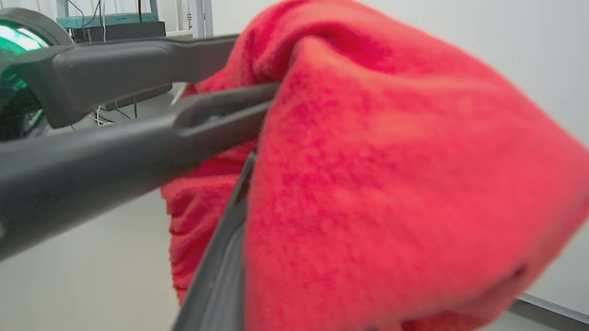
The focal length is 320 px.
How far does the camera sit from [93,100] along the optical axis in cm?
9.7

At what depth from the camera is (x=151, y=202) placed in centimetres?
100.0

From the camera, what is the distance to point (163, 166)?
64mm

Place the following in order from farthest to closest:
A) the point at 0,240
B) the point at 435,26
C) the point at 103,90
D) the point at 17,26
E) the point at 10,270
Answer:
the point at 10,270
the point at 435,26
the point at 17,26
the point at 103,90
the point at 0,240

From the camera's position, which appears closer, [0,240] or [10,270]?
[0,240]

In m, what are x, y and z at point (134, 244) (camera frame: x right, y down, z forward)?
(-0.436, 0.215, 0.838)

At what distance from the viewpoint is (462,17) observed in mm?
513

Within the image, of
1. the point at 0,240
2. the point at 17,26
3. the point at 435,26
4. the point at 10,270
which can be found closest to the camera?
the point at 0,240

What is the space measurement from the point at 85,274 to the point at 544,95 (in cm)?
101.3

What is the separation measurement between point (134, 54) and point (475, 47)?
0.578 m

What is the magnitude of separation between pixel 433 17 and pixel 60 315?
943 mm

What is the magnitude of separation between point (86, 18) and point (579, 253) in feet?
6.807

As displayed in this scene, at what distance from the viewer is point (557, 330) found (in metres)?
0.672

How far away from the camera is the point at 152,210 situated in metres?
0.969

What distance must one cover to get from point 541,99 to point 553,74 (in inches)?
1.69

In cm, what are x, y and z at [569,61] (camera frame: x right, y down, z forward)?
(41.6, -15.7, 46.9)

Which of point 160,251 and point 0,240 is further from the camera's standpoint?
point 160,251

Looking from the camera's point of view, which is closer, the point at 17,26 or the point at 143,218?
the point at 17,26

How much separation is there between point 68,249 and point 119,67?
3.081 ft

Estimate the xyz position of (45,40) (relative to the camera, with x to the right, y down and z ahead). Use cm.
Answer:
(-11.0, -5.5, 12.6)

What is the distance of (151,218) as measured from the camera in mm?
936

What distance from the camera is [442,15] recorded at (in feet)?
1.722

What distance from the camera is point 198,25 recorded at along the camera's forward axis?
0.945 metres
